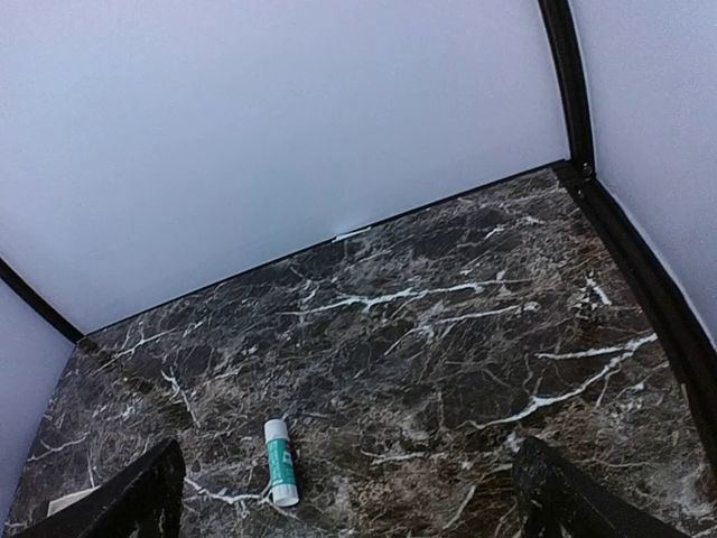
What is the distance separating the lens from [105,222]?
612 millimetres

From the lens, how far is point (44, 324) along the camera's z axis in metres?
0.783

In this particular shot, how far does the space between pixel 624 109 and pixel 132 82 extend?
632mm

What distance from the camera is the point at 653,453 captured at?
203 mm

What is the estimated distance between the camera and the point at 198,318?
2.002 feet

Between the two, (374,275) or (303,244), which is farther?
(303,244)

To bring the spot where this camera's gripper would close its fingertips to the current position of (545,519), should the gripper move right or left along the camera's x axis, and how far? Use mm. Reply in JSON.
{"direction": "right", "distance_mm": 51}

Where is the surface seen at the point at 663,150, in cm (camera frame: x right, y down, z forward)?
(31.0, -11.7, 27.6)

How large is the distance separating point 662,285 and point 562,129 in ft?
0.923

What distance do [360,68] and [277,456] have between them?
45.1 centimetres

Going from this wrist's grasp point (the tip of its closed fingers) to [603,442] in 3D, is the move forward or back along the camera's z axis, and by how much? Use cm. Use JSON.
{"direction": "forward", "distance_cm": 13.9}

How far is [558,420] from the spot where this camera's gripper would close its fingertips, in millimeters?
251

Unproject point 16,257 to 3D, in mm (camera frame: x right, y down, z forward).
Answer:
(-797, -30, 683)

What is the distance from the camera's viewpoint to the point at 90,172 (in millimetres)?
541

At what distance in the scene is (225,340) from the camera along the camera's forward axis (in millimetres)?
538

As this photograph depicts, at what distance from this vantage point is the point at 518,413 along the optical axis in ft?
0.941

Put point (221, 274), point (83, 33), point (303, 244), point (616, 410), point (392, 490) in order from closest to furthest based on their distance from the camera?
point (616, 410)
point (392, 490)
point (83, 33)
point (303, 244)
point (221, 274)

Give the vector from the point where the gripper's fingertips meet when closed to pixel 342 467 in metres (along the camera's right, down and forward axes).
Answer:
(-0.006, 0.131, 0.231)

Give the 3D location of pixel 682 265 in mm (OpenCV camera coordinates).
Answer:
(343, -5, 290)

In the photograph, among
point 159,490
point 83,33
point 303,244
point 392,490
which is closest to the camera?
point 159,490

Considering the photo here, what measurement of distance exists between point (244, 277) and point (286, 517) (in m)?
0.408

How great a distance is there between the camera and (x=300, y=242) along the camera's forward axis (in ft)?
2.061

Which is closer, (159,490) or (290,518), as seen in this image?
(159,490)

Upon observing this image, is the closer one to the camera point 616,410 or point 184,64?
point 616,410

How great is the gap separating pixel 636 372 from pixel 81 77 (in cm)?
76.4

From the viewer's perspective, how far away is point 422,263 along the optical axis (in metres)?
0.463

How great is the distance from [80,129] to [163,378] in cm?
42.5
